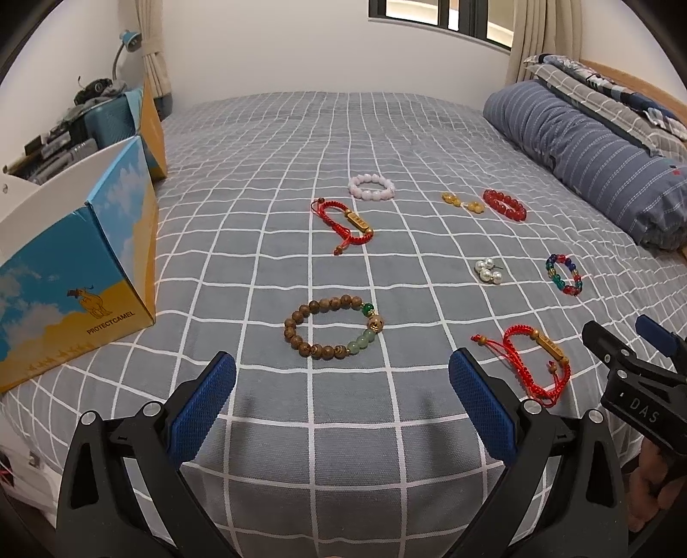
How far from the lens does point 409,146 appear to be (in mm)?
551

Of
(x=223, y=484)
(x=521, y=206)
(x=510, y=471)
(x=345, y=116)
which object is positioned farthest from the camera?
(x=345, y=116)

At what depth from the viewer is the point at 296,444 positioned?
0.407ft

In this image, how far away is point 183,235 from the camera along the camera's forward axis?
0.839 ft

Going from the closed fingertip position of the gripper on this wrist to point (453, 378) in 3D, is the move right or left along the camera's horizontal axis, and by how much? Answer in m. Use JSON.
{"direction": "right", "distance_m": 0.052}

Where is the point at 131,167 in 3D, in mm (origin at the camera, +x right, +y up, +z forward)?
(-221, 121, 192)

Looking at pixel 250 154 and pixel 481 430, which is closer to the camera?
pixel 481 430

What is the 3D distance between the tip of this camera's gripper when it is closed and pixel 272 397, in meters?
0.06

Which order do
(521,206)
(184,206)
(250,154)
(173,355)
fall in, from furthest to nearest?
(250,154)
(521,206)
(184,206)
(173,355)

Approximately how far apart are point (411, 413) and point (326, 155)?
0.46 m

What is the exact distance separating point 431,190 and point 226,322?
319 millimetres

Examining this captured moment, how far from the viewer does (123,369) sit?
14.0cm

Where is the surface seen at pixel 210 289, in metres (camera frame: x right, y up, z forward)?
(-0.112, -0.006, 0.205)

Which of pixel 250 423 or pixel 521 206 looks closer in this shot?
pixel 250 423

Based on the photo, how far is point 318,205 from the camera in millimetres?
295

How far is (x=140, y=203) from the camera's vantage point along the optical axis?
0.21 m

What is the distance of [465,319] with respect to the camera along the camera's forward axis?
0.618 feet

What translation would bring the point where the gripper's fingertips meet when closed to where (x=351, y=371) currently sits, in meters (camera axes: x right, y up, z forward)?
(0.006, -0.021, 0.029)

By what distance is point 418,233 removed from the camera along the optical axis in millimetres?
264

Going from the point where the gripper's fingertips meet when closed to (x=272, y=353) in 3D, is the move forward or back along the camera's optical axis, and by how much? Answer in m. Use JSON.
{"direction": "forward", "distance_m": 0.037}

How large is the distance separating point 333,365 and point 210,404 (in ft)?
0.30

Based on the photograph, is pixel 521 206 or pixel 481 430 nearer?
pixel 481 430

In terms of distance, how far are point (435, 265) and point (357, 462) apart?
0.18 metres

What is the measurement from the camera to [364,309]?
0.633 ft

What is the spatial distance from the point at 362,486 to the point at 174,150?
84.8cm

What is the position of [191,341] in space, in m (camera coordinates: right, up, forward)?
(-0.111, -0.043, 0.169)

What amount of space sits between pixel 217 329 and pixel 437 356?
158 millimetres
